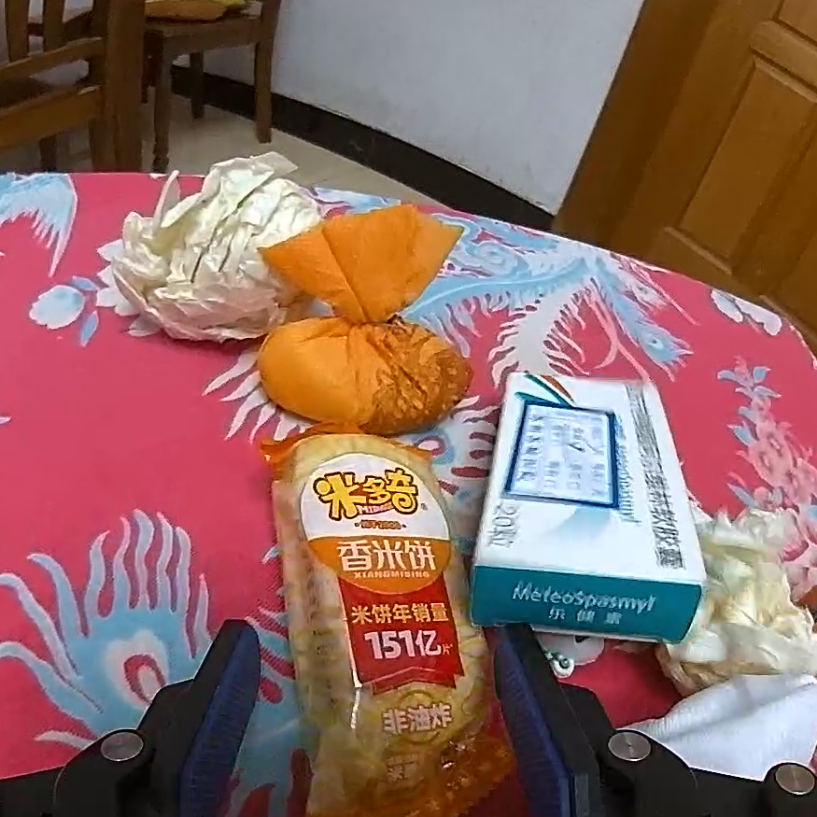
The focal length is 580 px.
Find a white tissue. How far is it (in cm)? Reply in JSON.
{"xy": [190, 266], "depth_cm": 15.8}
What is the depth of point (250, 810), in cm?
10.8
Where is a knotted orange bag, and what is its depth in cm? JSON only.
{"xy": [360, 367], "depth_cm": 16.1}
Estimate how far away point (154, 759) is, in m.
0.073
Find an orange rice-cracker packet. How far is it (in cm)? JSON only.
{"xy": [387, 649], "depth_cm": 11.2}
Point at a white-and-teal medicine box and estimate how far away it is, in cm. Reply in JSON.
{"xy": [589, 544], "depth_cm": 11.4}
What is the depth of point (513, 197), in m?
1.320
